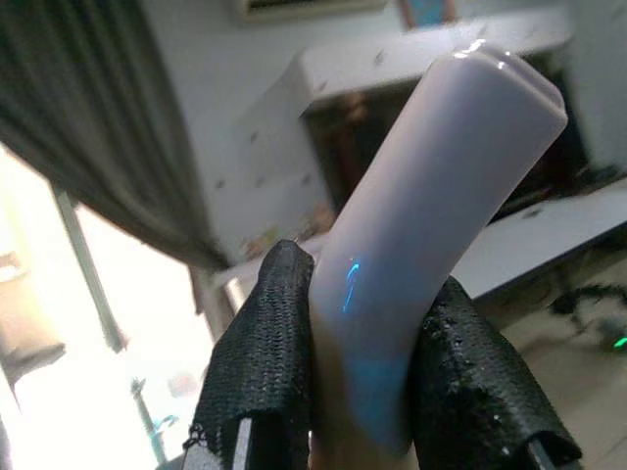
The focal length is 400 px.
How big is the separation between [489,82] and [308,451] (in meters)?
0.07

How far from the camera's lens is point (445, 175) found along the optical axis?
6.4 centimetres

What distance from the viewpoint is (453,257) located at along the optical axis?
0.07 meters

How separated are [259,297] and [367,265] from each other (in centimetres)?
2.0

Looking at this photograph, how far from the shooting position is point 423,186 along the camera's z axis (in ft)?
0.21

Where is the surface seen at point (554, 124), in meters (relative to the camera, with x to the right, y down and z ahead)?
(0.040, -0.018, 0.066)

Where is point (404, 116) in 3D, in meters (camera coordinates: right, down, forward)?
(0.016, -0.020, 0.070)

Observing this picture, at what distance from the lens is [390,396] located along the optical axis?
0.227 feet

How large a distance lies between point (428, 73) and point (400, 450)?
68 mm

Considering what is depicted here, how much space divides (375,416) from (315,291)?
24mm

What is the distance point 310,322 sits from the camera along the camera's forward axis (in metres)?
0.07

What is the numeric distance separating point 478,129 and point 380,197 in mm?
19

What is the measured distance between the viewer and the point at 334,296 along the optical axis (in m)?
0.07

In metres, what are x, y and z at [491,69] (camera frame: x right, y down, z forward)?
(0.028, -0.025, 0.061)

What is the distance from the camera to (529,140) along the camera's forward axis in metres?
0.07

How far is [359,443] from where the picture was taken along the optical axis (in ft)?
0.24

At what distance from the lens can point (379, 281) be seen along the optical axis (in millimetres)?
66

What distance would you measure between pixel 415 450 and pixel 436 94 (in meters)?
0.06
